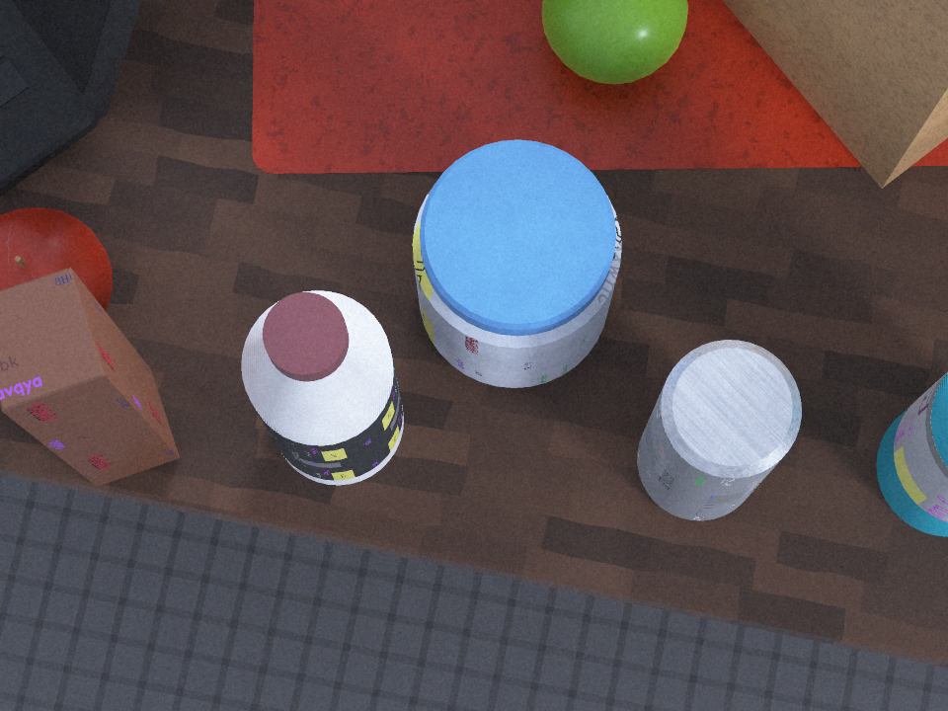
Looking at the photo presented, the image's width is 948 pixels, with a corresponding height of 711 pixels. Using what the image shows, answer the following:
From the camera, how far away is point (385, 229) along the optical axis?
0.946 metres

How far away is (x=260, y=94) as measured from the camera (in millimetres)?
959

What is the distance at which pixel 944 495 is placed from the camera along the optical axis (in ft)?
2.749

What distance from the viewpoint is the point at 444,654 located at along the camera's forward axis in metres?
1.515

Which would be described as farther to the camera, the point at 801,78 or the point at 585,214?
the point at 801,78

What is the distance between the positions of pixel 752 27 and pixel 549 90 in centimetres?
9.6

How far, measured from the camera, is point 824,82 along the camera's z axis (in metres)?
0.924

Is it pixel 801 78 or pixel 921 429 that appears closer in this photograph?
pixel 921 429

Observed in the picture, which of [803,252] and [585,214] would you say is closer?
[585,214]

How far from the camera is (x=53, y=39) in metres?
0.933

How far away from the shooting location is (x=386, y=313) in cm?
93.8

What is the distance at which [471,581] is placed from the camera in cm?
152.5

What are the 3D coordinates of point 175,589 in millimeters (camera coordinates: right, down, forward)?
(-215, 168, 1525)

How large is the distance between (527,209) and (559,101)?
0.139 m

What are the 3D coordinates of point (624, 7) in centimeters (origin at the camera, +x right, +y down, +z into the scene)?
(6.4, -14.9, 90.5)

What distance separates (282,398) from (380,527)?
0.151 metres

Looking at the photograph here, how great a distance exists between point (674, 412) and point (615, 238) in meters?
0.080
